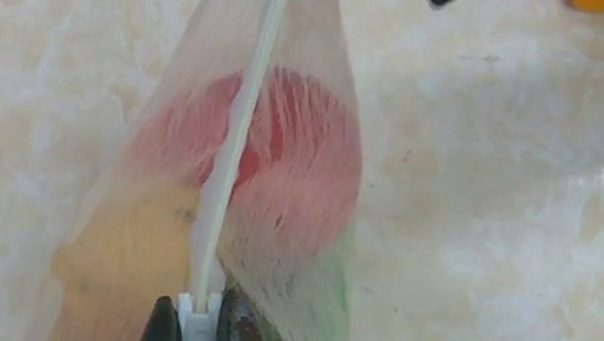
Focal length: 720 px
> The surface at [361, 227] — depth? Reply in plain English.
Somewhere near 0.411 m.
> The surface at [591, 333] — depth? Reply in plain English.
Somewhere near 0.399 m.
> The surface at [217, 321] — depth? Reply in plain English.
Somewhere near 0.127 m.
